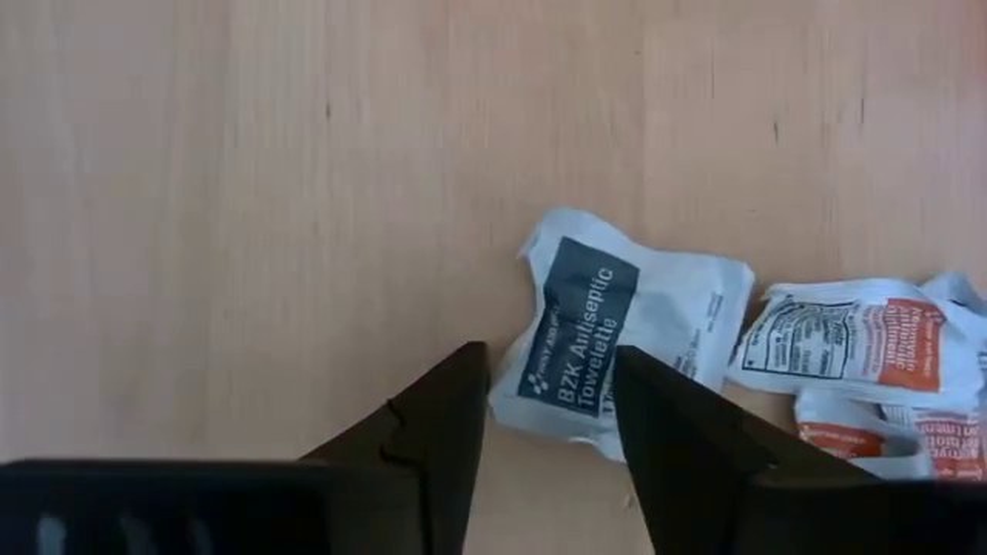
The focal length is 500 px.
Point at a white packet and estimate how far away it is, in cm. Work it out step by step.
Location: (642, 298)
Edge pixels: (581, 442), (644, 247)
Span in the image = √((644 - 581)² + (442 - 247)²) = 205 px
Actual span ≈ 4.5 cm
Distance = focal length × actual span / span in the image = 500 × 4.5 / 205 = 11.0 cm
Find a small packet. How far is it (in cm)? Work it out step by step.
Location: (872, 339)
Edge pixels: (853, 399), (866, 279)
Span in the image = √((866 - 853)² + (399 - 279)²) = 121 px
Actual span ≈ 2.7 cm
Distance = focal length × actual span / span in the image = 500 × 2.7 / 121 = 11.2 cm
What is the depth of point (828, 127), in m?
0.122
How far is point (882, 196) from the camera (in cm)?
12.3
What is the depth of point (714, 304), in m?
0.111
